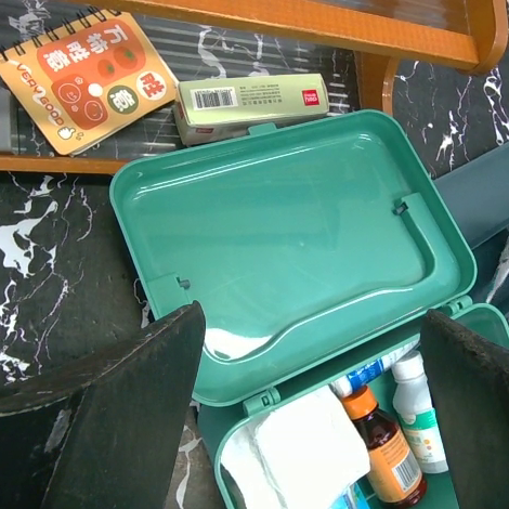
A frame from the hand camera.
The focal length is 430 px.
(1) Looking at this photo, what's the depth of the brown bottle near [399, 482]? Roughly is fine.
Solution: Depth: 337 mm.
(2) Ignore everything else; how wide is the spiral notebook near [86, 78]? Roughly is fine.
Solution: About 106 mm.
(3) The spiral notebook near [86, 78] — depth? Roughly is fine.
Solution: About 313 mm from the camera.
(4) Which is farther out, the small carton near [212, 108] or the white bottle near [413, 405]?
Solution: The white bottle.
